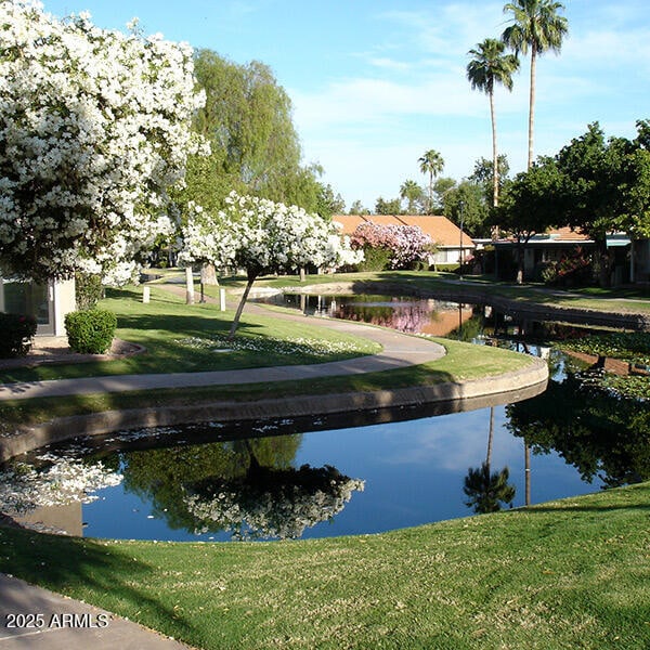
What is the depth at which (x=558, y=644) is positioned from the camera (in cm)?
546

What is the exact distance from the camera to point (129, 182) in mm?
10969

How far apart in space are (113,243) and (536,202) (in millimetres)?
46893

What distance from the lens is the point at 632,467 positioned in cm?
1514

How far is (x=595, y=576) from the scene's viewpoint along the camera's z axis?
263 inches

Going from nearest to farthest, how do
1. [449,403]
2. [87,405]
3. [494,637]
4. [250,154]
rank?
1. [494,637]
2. [87,405]
3. [449,403]
4. [250,154]

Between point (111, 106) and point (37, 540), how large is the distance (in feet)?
17.5

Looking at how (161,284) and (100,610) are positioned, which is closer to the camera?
(100,610)

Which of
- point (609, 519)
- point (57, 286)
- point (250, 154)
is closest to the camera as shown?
point (609, 519)

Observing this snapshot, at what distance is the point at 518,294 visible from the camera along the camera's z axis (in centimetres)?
5075

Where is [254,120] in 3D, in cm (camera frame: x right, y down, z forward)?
(-406, -1167, 4869)

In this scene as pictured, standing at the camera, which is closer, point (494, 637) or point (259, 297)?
point (494, 637)

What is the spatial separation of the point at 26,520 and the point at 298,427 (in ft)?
22.3

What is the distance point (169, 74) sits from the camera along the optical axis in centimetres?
1198

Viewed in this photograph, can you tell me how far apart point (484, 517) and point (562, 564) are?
3482 millimetres

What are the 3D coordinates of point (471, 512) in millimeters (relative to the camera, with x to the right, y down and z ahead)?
(2208, 2827, 12812)

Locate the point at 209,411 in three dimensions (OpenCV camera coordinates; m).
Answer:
(-2.34, 1.74, 17.25)

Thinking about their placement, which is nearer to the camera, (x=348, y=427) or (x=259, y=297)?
(x=348, y=427)

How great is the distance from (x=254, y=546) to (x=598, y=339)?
25352 mm

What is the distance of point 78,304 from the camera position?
26.9 meters

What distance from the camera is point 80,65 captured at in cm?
1042

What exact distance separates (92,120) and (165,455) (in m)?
6.92

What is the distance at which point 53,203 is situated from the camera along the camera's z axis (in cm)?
1032
